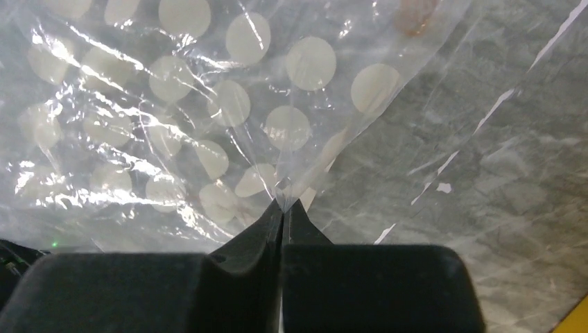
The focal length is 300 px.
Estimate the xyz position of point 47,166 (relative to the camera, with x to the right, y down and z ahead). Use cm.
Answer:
(-21.3, 0.1, 25.2)

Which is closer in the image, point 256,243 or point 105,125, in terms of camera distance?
point 256,243

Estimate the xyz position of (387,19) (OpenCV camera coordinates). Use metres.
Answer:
(0.048, -0.079, 0.163)

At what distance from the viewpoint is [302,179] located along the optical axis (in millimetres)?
198

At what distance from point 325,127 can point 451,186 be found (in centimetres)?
8.3

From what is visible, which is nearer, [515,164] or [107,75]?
[515,164]

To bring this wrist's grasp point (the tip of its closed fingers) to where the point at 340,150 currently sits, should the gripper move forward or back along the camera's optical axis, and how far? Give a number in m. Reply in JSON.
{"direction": "forward", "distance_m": 0.038}

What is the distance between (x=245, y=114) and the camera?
0.197 meters

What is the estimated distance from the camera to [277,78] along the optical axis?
0.608 feet

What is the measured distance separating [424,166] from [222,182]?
13.4cm

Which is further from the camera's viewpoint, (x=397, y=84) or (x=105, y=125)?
(x=105, y=125)

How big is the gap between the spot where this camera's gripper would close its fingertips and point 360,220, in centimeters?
6.8

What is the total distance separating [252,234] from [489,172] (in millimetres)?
146

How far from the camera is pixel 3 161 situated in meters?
0.261

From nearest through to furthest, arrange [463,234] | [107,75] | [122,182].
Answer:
[463,234] → [107,75] → [122,182]

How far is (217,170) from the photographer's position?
0.698 ft

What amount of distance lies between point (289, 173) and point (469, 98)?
0.114 m

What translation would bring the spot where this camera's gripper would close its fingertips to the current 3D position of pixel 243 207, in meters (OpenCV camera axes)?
(-0.034, 0.012, 0.067)

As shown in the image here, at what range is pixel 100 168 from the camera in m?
0.238

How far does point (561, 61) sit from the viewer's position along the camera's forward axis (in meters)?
0.149

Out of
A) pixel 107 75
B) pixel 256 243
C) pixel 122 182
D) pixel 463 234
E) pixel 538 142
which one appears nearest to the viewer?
pixel 256 243

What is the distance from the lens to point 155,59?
20.2 centimetres

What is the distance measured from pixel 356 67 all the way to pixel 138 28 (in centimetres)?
14.7

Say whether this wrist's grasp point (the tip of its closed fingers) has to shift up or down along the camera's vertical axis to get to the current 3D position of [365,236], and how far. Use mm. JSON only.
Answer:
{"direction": "down", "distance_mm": 29}

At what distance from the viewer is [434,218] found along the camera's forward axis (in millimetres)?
185

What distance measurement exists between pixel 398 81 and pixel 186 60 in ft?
0.443

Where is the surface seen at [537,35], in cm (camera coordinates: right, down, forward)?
(11.9, -6.5, 14.9)
